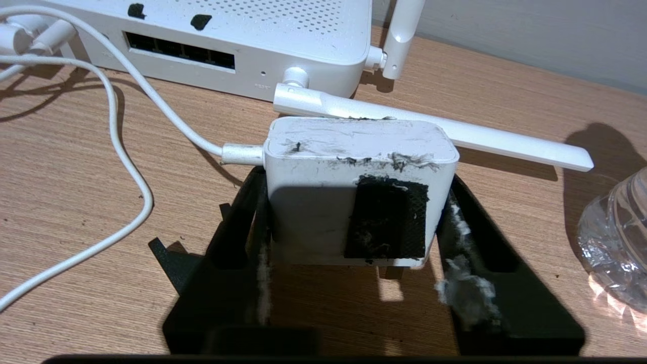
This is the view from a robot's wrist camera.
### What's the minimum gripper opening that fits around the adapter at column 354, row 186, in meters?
0.056

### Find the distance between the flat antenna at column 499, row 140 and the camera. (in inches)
6.2

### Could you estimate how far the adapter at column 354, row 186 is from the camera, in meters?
0.099

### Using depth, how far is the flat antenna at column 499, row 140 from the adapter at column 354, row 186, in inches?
3.9

